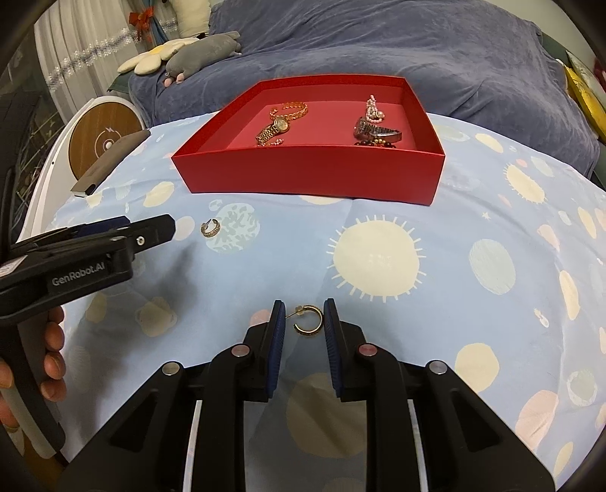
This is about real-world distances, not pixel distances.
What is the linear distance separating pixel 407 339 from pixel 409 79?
0.747 meters

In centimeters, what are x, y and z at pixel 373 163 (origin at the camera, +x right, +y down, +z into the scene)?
(5.0, -5.9, 15.4)

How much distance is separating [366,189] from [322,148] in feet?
0.157

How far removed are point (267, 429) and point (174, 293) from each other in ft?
0.390

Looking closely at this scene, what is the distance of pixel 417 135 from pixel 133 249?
0.272 meters

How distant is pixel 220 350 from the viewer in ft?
0.424

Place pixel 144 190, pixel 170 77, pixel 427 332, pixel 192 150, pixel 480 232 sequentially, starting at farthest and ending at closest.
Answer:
pixel 170 77
pixel 144 190
pixel 192 150
pixel 480 232
pixel 427 332

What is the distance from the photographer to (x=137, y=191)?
0.848 ft

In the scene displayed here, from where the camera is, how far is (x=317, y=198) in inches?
7.65

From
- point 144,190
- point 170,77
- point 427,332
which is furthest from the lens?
point 170,77

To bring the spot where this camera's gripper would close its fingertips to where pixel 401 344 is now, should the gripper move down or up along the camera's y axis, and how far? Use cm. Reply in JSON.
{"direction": "down", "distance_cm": 2.0}

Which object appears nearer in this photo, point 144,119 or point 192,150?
point 192,150

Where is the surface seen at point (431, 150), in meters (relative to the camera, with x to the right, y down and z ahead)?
(0.108, -0.080, 0.164)

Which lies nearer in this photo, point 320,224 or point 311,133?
point 320,224

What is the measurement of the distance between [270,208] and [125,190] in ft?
0.843

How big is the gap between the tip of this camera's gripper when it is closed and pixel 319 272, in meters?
0.032

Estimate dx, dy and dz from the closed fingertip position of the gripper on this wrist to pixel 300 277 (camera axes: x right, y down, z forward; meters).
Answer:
(-0.003, -0.016, 0.025)

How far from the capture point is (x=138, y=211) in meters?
0.231

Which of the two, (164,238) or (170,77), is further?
(170,77)

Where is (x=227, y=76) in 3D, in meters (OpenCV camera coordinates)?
(-0.298, -0.667, 0.704)

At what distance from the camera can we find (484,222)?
15.5 cm

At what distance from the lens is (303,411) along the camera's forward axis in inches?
4.06

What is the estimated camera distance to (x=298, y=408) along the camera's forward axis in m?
0.104

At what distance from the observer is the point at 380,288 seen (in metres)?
0.141

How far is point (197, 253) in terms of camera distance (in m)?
0.178

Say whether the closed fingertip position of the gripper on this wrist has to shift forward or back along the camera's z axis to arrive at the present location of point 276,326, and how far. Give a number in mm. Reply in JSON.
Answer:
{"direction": "back", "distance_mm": 35}

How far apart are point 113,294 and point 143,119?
1189mm
